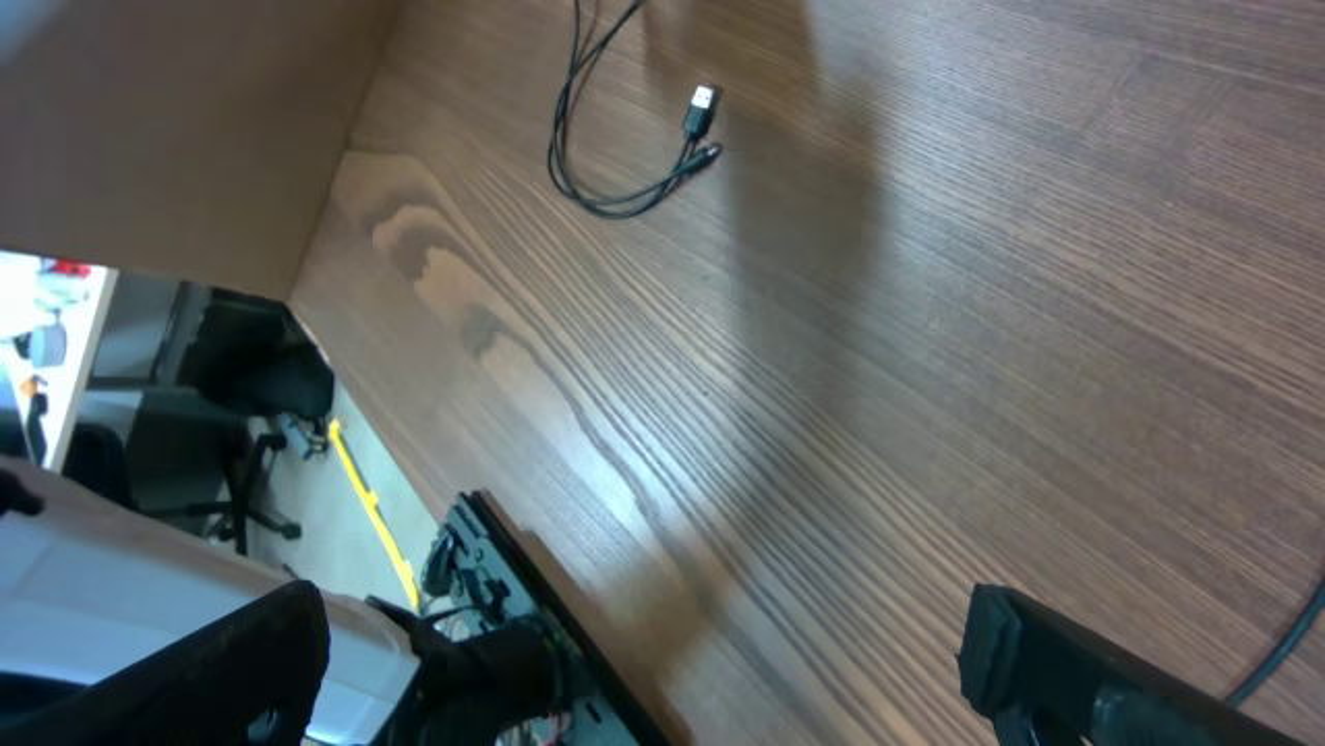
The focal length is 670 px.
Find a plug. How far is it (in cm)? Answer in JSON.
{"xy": [700, 110], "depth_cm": 43.7}
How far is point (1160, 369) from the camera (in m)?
0.289
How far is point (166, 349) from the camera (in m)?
2.087
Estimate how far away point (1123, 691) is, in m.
0.066
